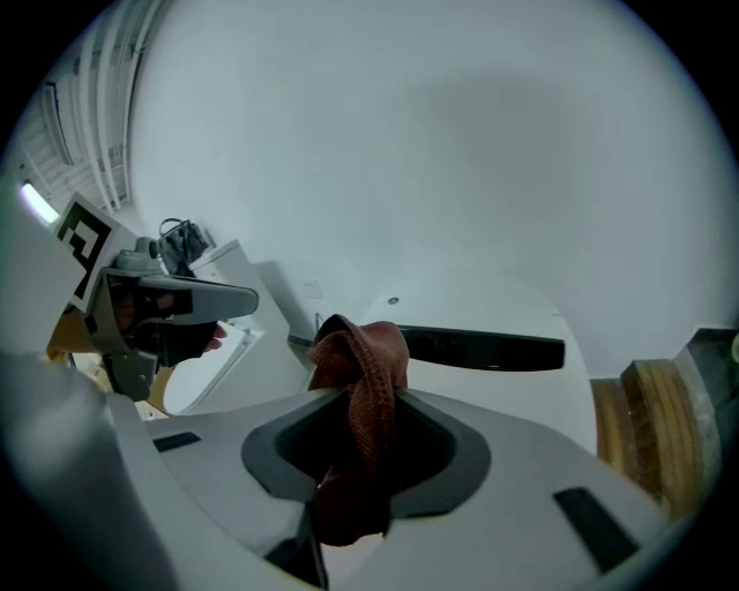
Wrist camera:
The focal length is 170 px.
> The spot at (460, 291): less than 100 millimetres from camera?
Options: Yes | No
No
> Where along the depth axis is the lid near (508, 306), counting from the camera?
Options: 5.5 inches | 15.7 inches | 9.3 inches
9.3 inches
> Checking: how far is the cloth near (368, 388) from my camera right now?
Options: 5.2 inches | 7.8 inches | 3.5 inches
3.5 inches
